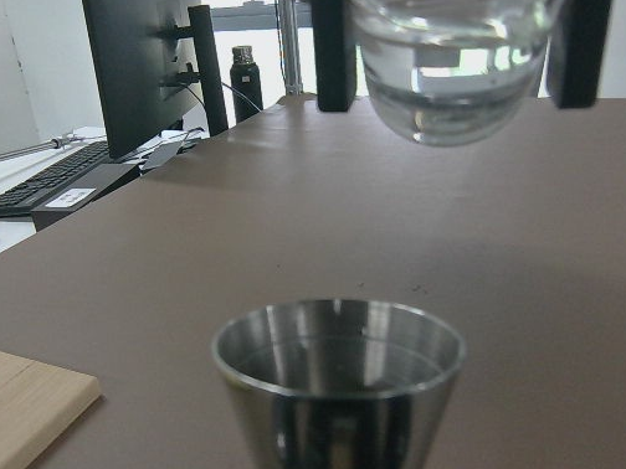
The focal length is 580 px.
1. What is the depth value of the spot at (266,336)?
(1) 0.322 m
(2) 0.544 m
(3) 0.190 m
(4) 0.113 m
(3)
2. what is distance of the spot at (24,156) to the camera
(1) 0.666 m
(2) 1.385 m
(2)
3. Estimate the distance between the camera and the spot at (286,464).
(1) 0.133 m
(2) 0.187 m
(1)
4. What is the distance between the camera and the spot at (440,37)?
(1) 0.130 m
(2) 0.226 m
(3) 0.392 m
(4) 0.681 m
(1)
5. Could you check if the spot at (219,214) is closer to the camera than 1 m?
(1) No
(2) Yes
(2)
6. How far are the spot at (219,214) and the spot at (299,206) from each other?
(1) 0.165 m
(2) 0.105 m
(2)
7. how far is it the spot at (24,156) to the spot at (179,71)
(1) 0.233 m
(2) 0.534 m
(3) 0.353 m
(2)
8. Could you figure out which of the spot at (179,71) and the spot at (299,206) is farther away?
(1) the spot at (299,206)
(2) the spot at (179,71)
(2)
